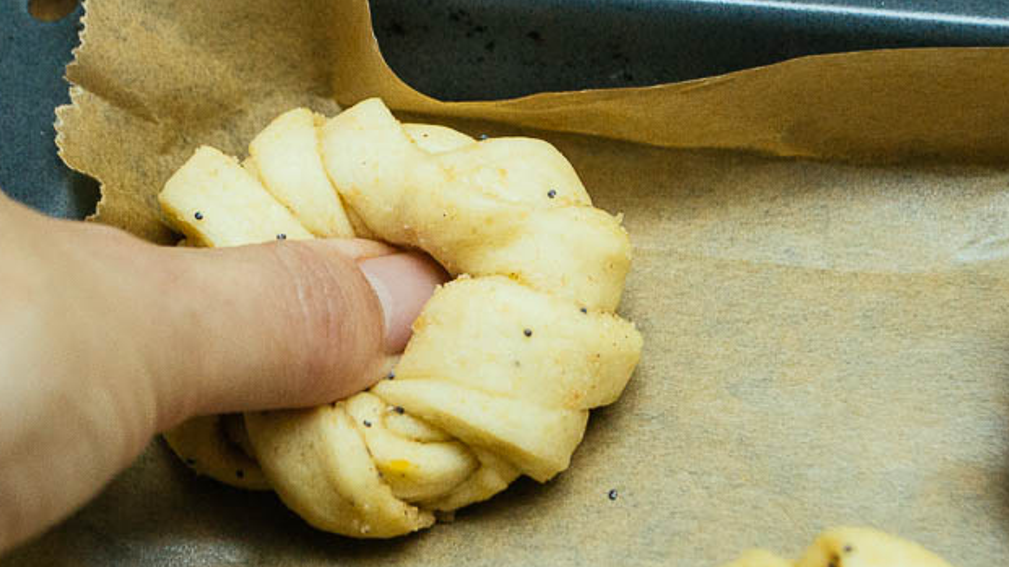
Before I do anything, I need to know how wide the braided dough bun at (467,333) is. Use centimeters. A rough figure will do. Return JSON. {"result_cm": 8}
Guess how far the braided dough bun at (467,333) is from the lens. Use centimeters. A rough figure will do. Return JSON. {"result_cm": 37}
